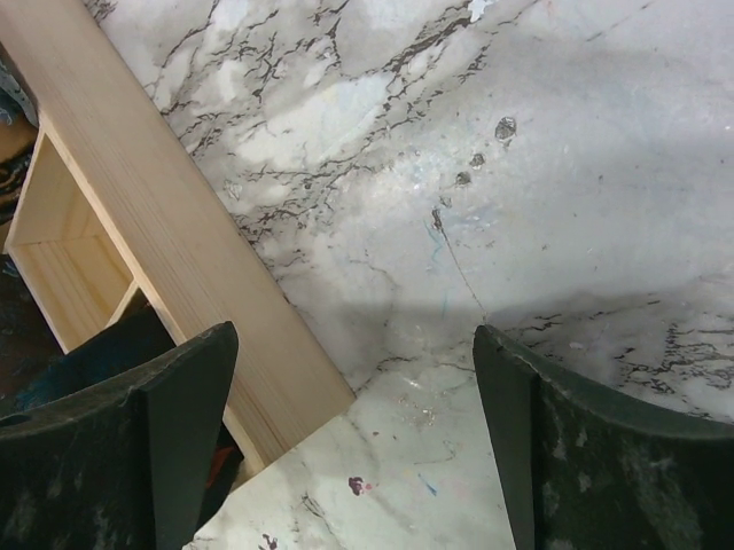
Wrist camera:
Along the viewing direction, how far away is point (x=508, y=238) in meters? Use a full sentence.
Point (x=508, y=238) lies at roughly 0.14 metres from the camera.
Estimate the camera's range to point (x=640, y=38). Give it in meters. Use a full sentence.
From where the picture was taken, point (x=640, y=38) is about 0.11 metres away.
From the viewpoint of this shot, is point (x=194, y=149) under 0.36 metres away?
Yes.
Point (x=148, y=501) vs point (x=704, y=389): is the first one farther from the camera?
No.
